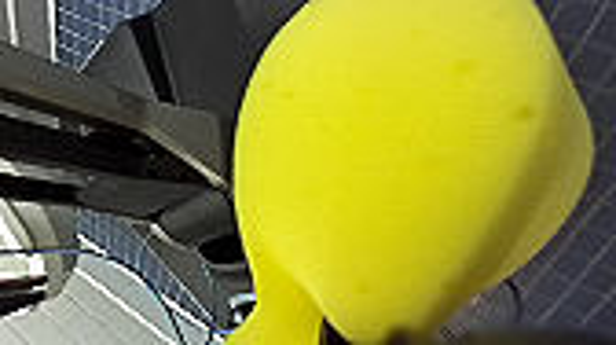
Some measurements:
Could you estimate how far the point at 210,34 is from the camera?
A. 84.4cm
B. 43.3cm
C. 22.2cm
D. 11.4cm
B
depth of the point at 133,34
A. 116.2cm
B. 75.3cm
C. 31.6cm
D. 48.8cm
D
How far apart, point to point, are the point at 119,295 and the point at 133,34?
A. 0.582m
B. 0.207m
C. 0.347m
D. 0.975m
D
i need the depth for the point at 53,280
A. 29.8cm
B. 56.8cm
B
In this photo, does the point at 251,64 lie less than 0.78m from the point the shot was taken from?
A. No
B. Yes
B
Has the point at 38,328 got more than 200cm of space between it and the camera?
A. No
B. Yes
A
